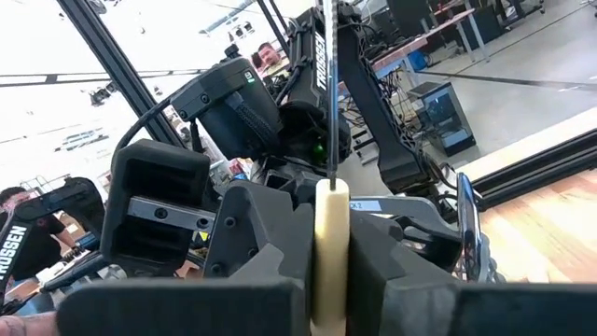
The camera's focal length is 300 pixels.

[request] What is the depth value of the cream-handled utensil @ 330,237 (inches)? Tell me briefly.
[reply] Around 3.1 inches.
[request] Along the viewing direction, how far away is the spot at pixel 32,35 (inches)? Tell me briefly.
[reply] 137.5 inches.
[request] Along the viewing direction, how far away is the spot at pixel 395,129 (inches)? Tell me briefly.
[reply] The camera is 19.4 inches from the spot at pixel 395,129.
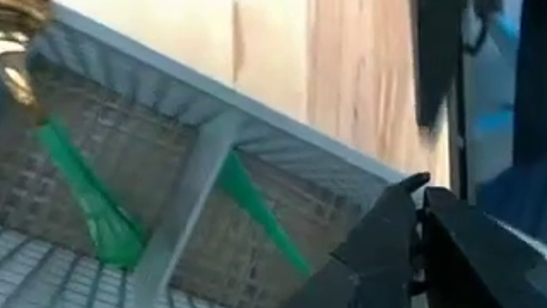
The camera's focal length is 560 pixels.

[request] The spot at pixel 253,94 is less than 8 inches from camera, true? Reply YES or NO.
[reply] NO.
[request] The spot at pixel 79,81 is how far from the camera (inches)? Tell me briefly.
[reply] The spot at pixel 79,81 sits about 12.4 inches away.
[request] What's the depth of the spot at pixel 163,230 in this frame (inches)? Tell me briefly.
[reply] It's 12.5 inches away.
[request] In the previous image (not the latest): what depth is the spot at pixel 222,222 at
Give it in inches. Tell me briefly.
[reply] Estimated at 5.3 inches.
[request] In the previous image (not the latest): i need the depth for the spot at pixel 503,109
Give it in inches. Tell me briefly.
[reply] That's 99.3 inches.
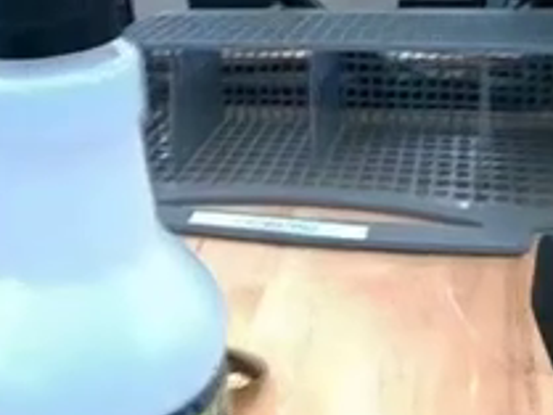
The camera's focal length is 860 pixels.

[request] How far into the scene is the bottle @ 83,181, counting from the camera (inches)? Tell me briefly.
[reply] Depth: 6.4 inches.
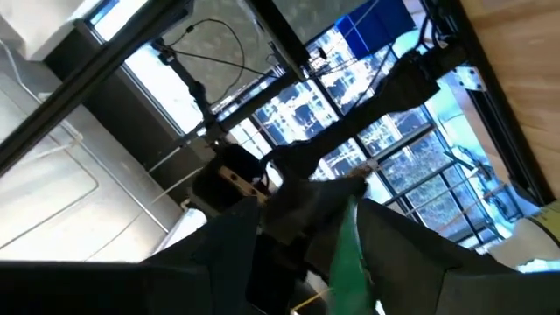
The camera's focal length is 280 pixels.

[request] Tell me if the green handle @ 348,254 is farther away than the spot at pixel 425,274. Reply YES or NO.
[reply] YES.
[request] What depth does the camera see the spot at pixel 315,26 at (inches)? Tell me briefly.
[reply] Depth: 88.0 inches.
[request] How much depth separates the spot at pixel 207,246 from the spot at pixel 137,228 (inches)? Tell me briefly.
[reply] Depth difference is 118.9 inches.
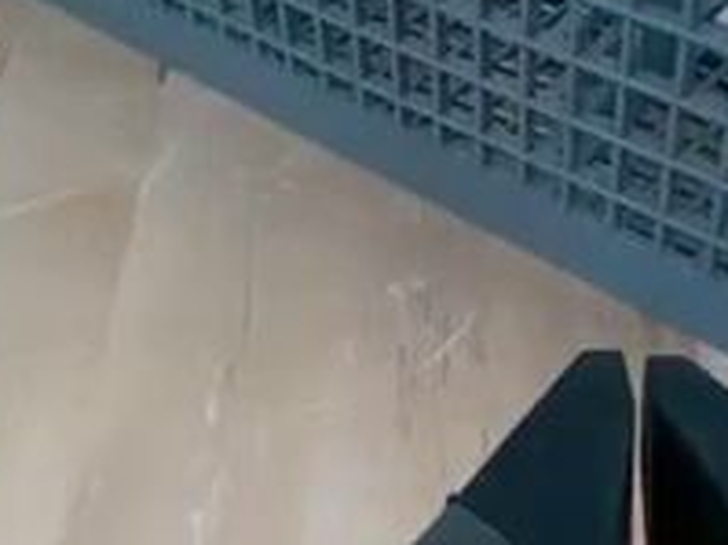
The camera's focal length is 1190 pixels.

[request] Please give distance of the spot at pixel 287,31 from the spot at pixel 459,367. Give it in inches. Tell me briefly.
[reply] Around 3.5 inches, point to point.
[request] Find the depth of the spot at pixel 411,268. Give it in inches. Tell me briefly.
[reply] Estimated at 10.4 inches.
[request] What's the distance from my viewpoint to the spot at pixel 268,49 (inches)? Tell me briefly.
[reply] Around 11.4 inches.
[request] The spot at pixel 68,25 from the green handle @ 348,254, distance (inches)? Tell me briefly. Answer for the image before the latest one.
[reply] Roughly 160.5 inches.
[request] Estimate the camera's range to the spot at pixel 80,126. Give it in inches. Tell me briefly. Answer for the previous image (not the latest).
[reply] 128.3 inches, roughly.
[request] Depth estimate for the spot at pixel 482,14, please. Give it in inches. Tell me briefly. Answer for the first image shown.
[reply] I'd estimate 171.2 inches.
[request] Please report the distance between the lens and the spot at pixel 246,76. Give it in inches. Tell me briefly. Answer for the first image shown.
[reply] 8.5 inches.
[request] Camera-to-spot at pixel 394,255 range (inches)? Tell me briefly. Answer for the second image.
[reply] Maybe 2.9 inches.
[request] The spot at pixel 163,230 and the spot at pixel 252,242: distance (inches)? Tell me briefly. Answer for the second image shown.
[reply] Somewhere around 2.1 inches.
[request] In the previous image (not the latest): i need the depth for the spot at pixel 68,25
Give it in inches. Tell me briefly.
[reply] About 120.7 inches.
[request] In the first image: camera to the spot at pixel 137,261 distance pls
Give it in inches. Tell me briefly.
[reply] Approximately 5.9 inches.
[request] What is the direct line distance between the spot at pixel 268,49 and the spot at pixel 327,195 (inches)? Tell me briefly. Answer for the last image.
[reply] Best guess: 1.5 inches.
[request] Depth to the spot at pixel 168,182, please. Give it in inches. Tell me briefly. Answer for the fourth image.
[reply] 145.2 inches from the camera.
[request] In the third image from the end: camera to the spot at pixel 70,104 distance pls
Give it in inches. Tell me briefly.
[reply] The depth is 6.1 inches.
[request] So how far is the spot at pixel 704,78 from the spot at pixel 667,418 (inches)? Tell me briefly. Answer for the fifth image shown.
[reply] Around 5.3 inches, point to point.
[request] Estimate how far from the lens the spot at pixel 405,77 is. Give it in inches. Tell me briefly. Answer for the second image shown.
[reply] It's about 14.3 inches away.
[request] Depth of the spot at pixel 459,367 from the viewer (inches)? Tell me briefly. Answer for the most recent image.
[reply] Maybe 9.6 inches.
